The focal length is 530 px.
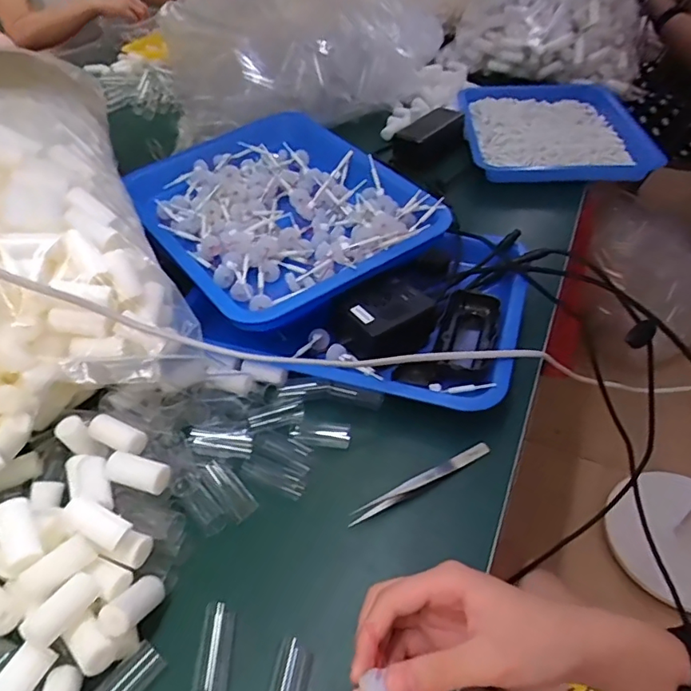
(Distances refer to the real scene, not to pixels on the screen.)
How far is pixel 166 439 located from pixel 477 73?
999mm

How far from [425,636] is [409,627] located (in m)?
0.01

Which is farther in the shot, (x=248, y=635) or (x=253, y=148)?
(x=253, y=148)

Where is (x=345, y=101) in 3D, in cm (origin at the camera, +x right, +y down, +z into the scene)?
(0.0, -40.7, 87.4)

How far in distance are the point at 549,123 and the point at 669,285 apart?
80.4 cm

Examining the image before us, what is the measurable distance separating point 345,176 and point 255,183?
10.7 centimetres

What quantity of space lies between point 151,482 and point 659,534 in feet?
3.70

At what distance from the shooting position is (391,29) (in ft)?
3.31

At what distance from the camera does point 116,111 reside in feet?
3.42

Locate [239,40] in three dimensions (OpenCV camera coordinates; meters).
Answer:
(-0.164, -0.470, 0.805)

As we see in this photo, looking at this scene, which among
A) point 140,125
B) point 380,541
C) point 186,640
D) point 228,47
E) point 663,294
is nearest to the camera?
point 186,640

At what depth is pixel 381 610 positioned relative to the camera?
11.67 inches

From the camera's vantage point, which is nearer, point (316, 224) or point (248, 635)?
point (248, 635)

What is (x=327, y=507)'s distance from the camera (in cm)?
39.8

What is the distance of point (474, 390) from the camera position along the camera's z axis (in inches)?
17.51

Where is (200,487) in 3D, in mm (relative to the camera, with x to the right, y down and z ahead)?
(-111, 109, 404)

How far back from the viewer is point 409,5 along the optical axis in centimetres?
104.9

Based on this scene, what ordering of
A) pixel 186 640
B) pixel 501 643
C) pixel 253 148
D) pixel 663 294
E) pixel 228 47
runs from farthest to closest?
pixel 663 294
pixel 228 47
pixel 253 148
pixel 186 640
pixel 501 643

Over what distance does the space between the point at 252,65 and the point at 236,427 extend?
620mm

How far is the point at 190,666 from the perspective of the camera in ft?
1.07

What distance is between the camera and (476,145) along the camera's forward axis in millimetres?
832

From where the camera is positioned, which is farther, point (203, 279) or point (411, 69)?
point (411, 69)

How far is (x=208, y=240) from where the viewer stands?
539mm
